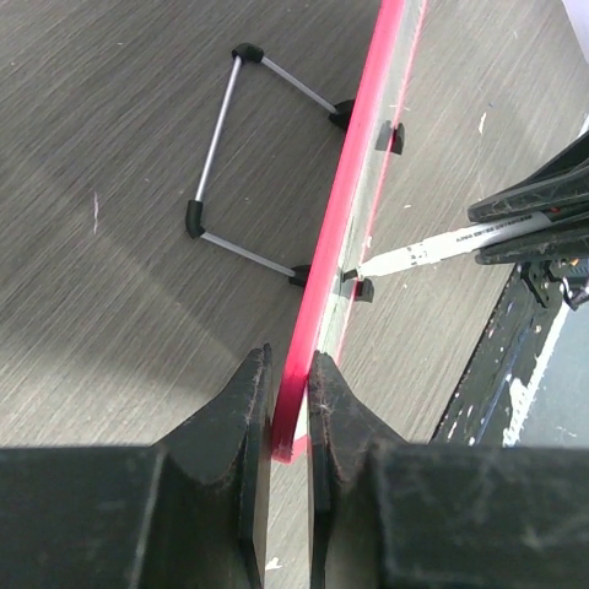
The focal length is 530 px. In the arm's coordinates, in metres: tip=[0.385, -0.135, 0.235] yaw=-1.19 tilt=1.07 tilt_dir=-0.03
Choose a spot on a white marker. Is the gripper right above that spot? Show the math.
White marker: pixel (458, 242)
Going straight down, the gripper lands at: (79, 345)
Gap right in the image ≈ 0.081 m
Gap up in the image ≈ 0.042 m
Image right, in the arm's axes = (cos(yaw), sin(yaw)) = (cos(-1.19), sin(-1.19)) = (0.372, -0.928)
Image up, in the arm's axes = (-sin(yaw), cos(yaw)) = (0.928, 0.372)
Move = gap right * image right + gap up * image up = 0.081 * (0.372, -0.928) + 0.042 * (0.928, 0.372) = (0.069, -0.060) m
Goal = tip + move = (0.385, -0.135) + (0.069, -0.060) = (0.454, -0.195) m
Distance to move = sqrt(0.069^2 + (-0.060)^2) = 0.091 m
Lined up (within 0.02 m)? 0.091 >= 0.02, so no
